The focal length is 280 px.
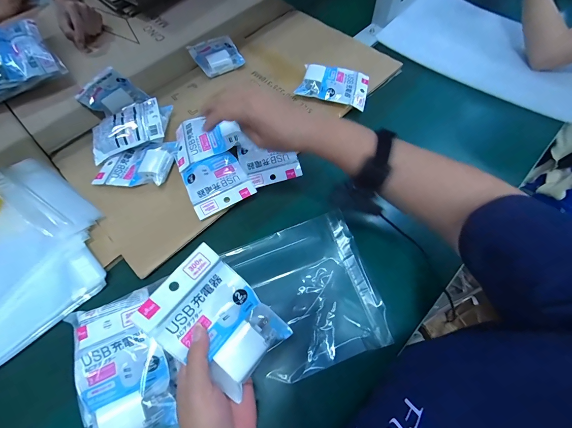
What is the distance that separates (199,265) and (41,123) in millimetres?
511

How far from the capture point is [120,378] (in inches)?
11.95

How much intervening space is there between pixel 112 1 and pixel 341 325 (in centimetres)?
86.9

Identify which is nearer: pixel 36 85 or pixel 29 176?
pixel 29 176

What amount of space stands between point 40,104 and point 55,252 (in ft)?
1.203

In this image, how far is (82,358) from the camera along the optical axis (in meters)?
0.314

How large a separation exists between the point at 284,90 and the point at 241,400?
51.9 cm

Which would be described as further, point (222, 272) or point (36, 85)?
point (36, 85)

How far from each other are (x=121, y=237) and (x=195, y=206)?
120mm

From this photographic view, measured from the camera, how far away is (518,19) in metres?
0.632

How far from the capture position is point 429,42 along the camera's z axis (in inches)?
23.37

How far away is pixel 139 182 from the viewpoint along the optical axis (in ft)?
1.499

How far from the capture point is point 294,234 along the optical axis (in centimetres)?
41.9

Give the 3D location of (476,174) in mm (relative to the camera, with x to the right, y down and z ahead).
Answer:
(210, -44, 311)

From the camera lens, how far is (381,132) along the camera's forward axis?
32.9 cm

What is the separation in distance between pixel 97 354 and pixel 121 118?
1.239ft

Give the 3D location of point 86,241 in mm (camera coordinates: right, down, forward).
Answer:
(-291, 40, 411)

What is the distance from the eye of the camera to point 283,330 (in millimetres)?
299

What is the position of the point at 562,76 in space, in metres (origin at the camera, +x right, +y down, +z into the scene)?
(0.545, -0.271, 0.557)

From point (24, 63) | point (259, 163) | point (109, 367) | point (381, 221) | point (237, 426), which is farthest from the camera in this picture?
point (24, 63)

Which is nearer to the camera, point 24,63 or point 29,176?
point 29,176

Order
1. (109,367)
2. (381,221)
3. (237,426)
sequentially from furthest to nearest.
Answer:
(381,221)
(109,367)
(237,426)

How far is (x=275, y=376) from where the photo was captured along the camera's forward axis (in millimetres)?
355
